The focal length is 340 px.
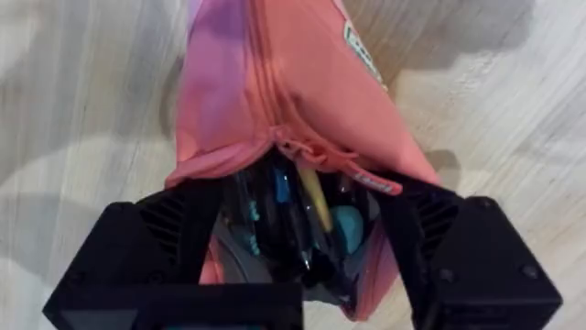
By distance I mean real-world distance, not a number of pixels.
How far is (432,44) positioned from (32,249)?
0.388m

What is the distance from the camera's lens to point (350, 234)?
0.195 meters

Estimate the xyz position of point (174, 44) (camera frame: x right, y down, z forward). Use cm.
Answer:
(-7.9, -7.5, 21.6)

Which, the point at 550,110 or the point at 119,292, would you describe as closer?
the point at 119,292

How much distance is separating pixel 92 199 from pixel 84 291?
18.8cm

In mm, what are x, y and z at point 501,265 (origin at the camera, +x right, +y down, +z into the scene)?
(81, 42, 132)

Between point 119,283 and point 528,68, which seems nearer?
point 119,283

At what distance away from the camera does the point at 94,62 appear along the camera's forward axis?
0.753ft

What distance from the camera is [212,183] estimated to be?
0.180 metres

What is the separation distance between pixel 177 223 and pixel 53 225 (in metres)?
0.219

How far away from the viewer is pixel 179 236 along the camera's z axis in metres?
0.153

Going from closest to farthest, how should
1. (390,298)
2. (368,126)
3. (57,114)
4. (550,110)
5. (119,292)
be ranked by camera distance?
(119,292) → (368,126) → (550,110) → (57,114) → (390,298)

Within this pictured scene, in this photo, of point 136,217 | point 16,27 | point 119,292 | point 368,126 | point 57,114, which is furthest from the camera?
point 57,114

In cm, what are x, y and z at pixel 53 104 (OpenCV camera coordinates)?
(-18.1, -4.1, 24.8)

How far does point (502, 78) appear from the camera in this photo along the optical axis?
0.641ft

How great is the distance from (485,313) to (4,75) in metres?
0.330

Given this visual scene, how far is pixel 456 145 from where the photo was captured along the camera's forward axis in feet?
0.710

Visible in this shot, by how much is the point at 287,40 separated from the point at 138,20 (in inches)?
4.04

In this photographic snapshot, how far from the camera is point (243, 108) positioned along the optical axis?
6.94 inches

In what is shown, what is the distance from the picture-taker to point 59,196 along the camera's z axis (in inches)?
11.30

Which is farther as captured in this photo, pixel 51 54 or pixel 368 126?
pixel 51 54

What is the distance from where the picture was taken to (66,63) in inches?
9.15

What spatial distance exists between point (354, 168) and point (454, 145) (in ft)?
0.278
